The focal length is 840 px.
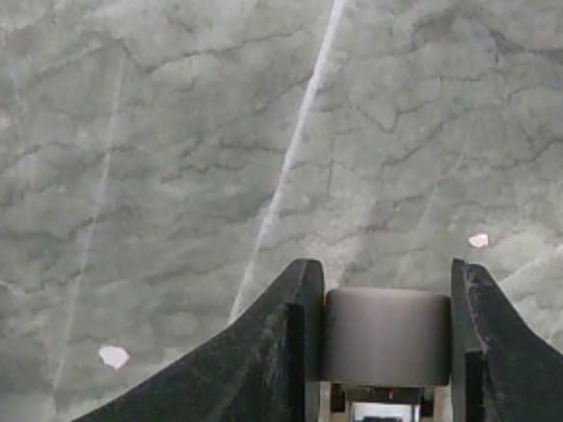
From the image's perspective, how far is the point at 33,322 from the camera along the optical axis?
226 mm

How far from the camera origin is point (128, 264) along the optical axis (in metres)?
0.216

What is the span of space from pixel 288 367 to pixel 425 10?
0.102m

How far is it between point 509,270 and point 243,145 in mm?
70

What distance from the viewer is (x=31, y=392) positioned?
23.3cm

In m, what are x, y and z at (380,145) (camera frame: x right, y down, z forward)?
(0.023, -0.015, 0.193)

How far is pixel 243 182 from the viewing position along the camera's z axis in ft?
0.666

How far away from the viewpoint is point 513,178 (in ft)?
0.624

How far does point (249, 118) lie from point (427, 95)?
0.041 meters

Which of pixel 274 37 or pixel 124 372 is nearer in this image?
pixel 274 37

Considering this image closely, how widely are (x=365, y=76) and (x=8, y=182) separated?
0.090m

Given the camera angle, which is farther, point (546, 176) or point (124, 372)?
point (124, 372)

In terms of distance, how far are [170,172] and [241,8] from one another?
43mm

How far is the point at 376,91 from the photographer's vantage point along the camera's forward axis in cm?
18.9

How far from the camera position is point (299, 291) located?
0.126 metres

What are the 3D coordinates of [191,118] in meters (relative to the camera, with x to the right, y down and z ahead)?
(-0.020, -0.022, 0.200)

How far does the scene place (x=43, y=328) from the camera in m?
0.226

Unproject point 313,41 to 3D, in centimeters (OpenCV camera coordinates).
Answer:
(0.8, -3.8, 18.8)

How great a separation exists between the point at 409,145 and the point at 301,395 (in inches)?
3.56

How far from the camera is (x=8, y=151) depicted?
8.30 inches
